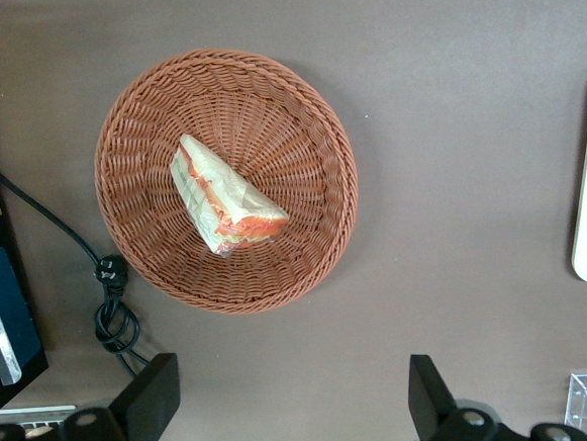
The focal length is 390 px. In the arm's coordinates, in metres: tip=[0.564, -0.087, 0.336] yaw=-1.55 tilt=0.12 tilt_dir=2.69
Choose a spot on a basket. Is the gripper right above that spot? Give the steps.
Basket: at (236, 100)
Spot straight below the gripper: (327, 209)
Gap right in the image ≈ -0.100 m
Gap up in the image ≈ 0.123 m
Image right, in the arm's axes = (cos(yaw), sin(yaw)) = (cos(-1.55), sin(-1.55)) = (0.021, -1.000)
Image up, in the arm's axes = (-sin(yaw), cos(yaw)) = (1.000, 0.021)
Move = gap right × image right + gap up × image up = -0.100 × (0.021, -1.000) + 0.123 × (1.000, 0.021) = (0.121, 0.103) m
Target = tip + move = (0.564, -0.087) + (0.121, 0.103) = (0.685, 0.016) m
Distance to move = √(0.121² + 0.103²) = 0.159 m
Lined up (within 0.02 m)? 0.159 ≥ 0.02, so no
